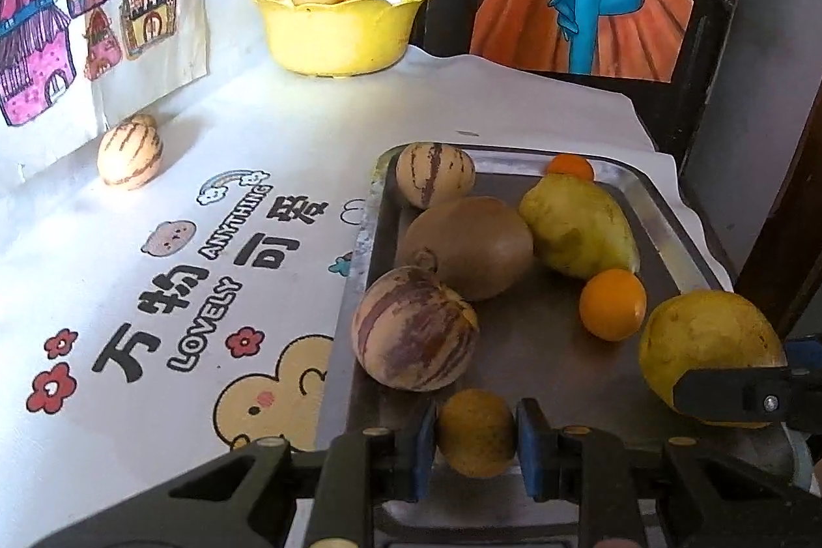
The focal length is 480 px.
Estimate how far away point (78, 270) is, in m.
0.213
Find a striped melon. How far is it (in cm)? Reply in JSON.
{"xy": [129, 149], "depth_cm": 25.7}
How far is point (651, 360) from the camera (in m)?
0.177
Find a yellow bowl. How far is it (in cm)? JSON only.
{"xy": [364, 34], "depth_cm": 44.1}
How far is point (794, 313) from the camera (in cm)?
80.5
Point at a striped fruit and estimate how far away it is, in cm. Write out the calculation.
Position in the image: (414, 331)
Endpoints: (365, 295), (461, 374)
Apparent size = sqrt((461 - 365)^2 + (374 - 295)^2) = 124 px
Real size: about 4.6 cm
Depth = focal length * real size / apparent size = 480 * 4.6 / 124 = 17.8 cm
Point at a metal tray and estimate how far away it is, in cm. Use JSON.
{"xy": [534, 349], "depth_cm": 22.0}
